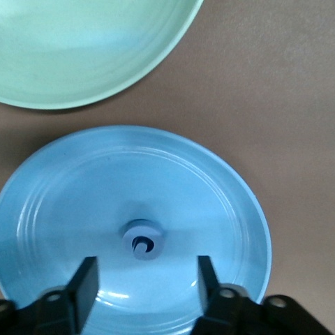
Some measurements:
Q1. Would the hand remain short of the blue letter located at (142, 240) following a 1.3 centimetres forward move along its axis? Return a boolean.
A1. true

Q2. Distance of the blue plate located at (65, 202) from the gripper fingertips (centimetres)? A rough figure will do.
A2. Around 8 centimetres, I'd say.

